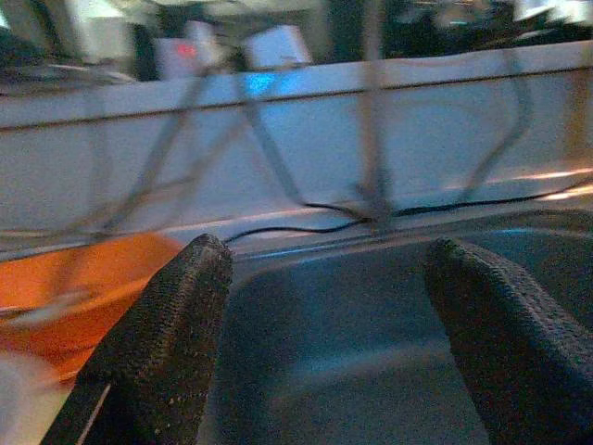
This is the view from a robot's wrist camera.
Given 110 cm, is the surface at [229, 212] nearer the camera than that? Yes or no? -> yes
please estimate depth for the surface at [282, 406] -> 44.5 cm
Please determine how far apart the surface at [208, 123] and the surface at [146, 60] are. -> 14.0 cm
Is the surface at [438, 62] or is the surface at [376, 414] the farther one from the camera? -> the surface at [438, 62]
